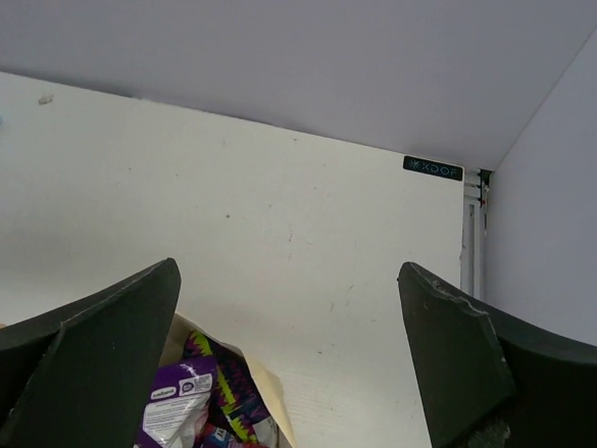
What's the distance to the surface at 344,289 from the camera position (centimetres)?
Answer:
60.9 cm
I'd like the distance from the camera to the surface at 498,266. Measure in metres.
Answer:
0.622 m
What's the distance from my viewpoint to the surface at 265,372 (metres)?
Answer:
0.306 m
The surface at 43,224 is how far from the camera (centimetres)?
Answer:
65.7 cm
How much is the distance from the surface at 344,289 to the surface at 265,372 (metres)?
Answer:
0.318 m
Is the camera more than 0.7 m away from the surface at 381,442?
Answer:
No
